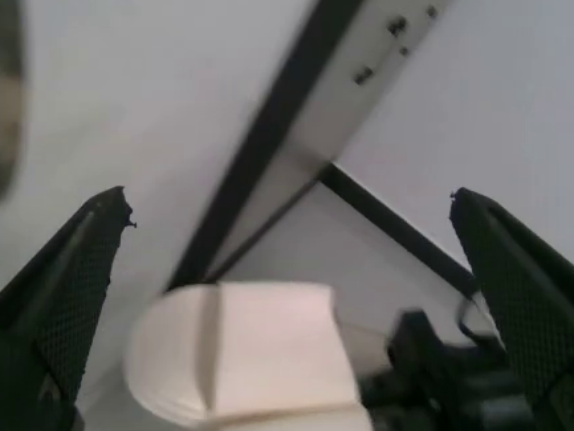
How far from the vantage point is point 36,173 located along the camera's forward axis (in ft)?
0.77

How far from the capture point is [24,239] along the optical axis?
253 mm

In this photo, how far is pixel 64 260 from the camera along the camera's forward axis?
0.10 metres

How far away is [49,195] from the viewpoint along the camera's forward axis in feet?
0.84

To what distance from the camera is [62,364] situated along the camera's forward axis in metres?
0.09

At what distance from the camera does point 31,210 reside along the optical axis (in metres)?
0.25

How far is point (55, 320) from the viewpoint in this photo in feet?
0.30

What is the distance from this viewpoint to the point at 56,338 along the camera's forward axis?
3.64 inches
